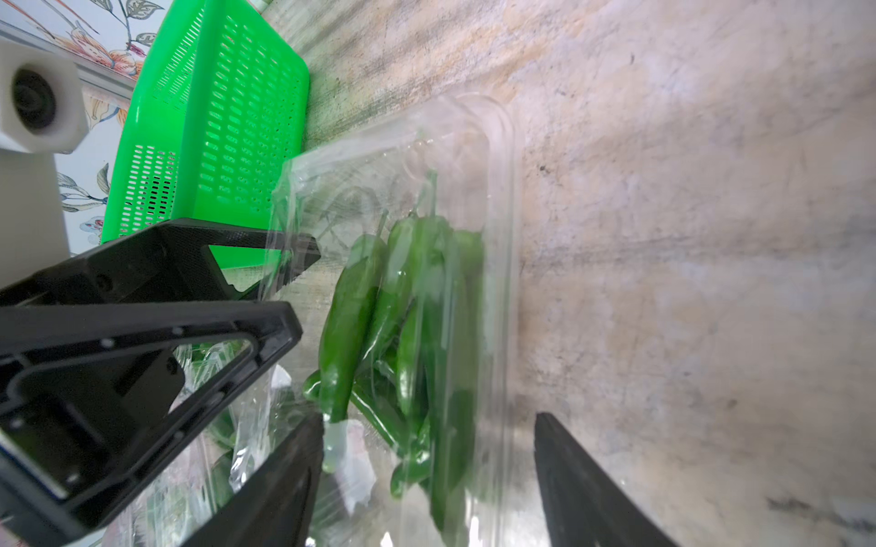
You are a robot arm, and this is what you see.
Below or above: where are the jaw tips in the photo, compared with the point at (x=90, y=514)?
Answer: above
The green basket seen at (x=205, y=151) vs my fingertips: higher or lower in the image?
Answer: higher
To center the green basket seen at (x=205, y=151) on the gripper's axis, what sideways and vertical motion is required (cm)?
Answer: left 16 cm, then up 6 cm
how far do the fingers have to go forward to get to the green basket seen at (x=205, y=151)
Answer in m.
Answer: 0.16 m
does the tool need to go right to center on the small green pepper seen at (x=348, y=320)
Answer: no
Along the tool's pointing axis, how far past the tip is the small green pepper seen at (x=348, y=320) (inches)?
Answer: 2 in
